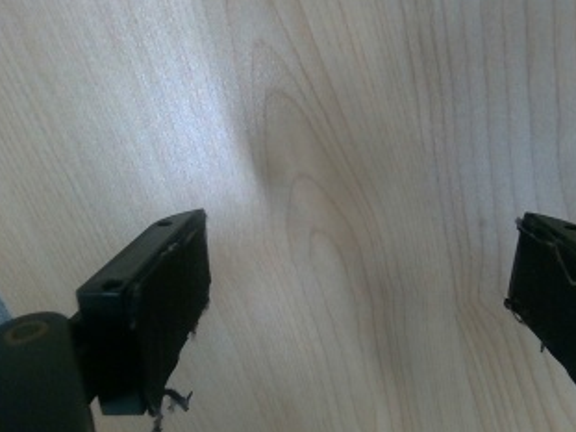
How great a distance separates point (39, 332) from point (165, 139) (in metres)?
0.087

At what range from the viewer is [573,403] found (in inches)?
6.77

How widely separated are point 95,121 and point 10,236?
56 mm

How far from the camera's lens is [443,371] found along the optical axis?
0.554ft

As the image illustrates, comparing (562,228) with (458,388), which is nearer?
(562,228)

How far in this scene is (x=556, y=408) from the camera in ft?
0.569

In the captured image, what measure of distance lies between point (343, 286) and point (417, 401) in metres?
0.068

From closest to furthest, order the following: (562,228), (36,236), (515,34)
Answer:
(562,228) → (515,34) → (36,236)

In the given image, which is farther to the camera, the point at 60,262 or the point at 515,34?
the point at 60,262

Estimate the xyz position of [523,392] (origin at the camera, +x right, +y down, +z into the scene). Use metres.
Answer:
(0.105, 0.079, 0.171)

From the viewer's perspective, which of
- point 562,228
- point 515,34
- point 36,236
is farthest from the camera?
point 36,236

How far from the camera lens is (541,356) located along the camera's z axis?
0.165m

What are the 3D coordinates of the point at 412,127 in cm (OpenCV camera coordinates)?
(4.3, -3.1, 13.6)

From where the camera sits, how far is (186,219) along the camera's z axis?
0.097m

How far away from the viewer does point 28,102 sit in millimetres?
139

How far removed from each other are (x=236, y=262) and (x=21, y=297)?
0.279 feet

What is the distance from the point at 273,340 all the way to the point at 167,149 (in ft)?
0.280

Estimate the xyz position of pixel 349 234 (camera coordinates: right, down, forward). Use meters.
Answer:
(0.023, 0.007, 0.150)

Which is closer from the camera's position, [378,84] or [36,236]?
[378,84]

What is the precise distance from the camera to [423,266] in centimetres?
15.3

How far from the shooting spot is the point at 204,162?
0.143 metres

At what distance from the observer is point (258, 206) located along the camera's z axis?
0.147 metres
